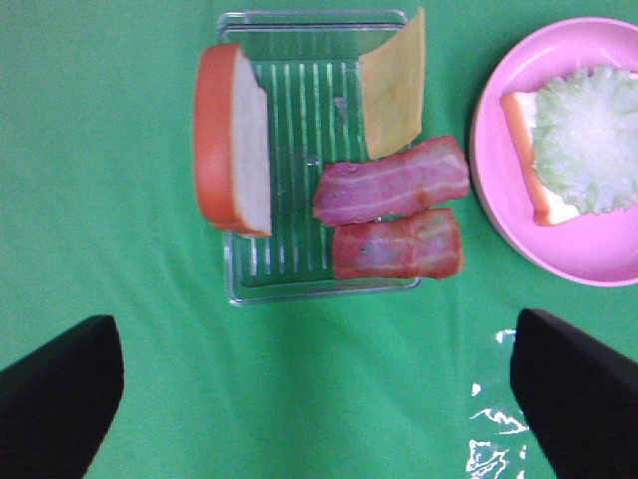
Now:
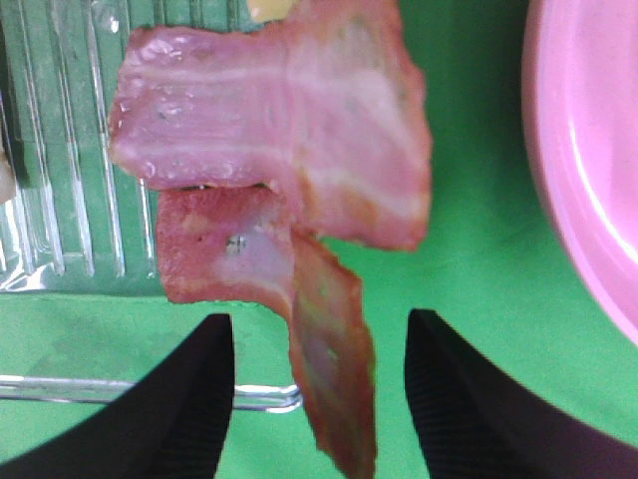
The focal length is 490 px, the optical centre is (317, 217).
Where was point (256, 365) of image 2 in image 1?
[375, 312]
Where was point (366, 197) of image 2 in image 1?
[449, 186]
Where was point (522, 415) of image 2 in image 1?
on the gripper
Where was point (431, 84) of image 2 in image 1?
hidden
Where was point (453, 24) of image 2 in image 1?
hidden
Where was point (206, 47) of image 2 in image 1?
[354, 169]
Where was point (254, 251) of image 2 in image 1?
[372, 253]
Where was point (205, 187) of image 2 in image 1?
[352, 223]
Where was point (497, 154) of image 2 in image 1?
[464, 202]
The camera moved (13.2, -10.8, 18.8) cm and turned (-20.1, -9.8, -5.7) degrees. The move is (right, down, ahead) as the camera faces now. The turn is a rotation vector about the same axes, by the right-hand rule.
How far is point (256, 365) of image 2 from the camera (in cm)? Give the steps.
In image 1: (375, 312)
Lens distortion: small
Corrected for the turn = (375, 312) rotated by (20.1, 9.8, 5.7) degrees = (461, 148)
Parallax in y = 148 - 365 = -217 px
Pixels from centre = 148 - 217 = -69 px
Depth = (focal length * move down - pixels from centre * move ahead) / parallax = (490 * (-10.8) - (-69) * 18.8) / (-217) = (-5292 - (-1297.2)) / (-217) = -3994.8 / (-217) = 18.4 cm
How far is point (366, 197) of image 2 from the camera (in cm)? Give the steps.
In image 1: (449, 186)
Lens distortion: small
Corrected for the turn = (449, 186) rotated by (20.1, 9.8, 5.7) degrees = (574, 14)
Parallax in x = 574 - 366 = 208 px
Pixels from centre = 574 - 317 = 257 px
Depth = (focal length * move right - pixels from centre * move ahead) / parallax = (490 * 13.2 - 257 * 18.8) / 208 = (6468 - 4831.6) / 208 = 1636.4 / 208 = 7.9 cm
